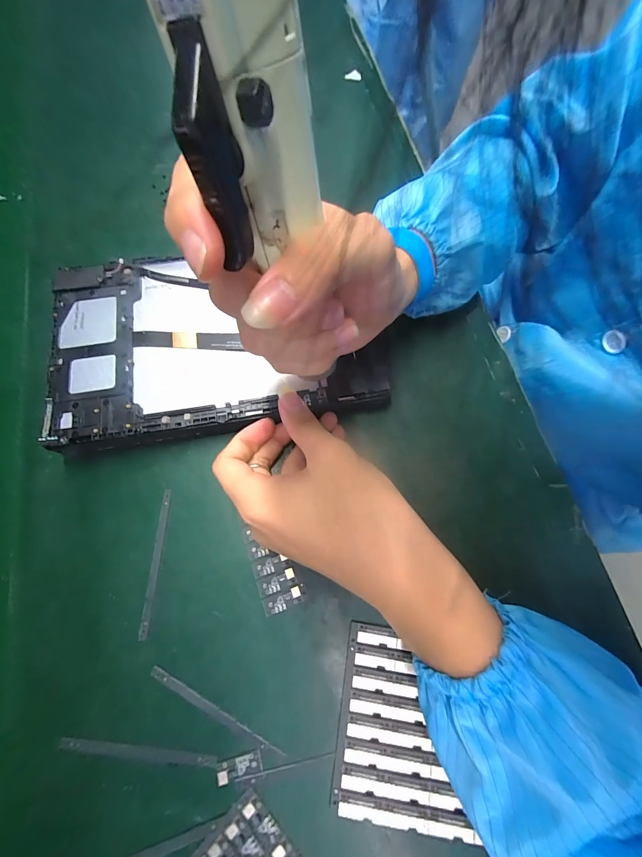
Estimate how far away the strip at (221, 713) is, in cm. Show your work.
Endpoints: (152, 669), (280, 756)
Physical size ~ 9.4 cm
Size in pixels = sqrt((280 - 152)**2 + (756 - 669)**2) = 155 px
Focal length ~ 310 px
Distance = focal length * physical size / size in pixels = 310 * 9.4 / 155 = 18.8 cm
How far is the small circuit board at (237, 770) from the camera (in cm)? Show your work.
Endpoints: (216, 773), (262, 763)
Physical size ~ 2.7 cm
Size in pixels = sqrt((262 - 216)**2 + (773 - 763)**2) = 47 px
Distance = focal length * physical size / size in pixels = 310 * 2.7 / 47 = 17.8 cm
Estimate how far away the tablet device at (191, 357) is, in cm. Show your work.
Endpoints: (46, 387), (384, 343)
Physical size ~ 25.8 cm
Size in pixels = sqrt((384 - 46)**2 + (387 - 343)**2) = 341 px
Distance = focal length * physical size / size in pixels = 310 * 25.8 / 341 = 23.5 cm
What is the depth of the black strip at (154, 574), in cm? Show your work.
Endpoints: (169, 489), (142, 641)
Physical size ~ 10.6 cm
Size in pixels = sqrt((169 - 142)**2 + (641 - 489)**2) = 154 px
Distance = focal length * physical size / size in pixels = 310 * 10.6 / 154 = 21.3 cm
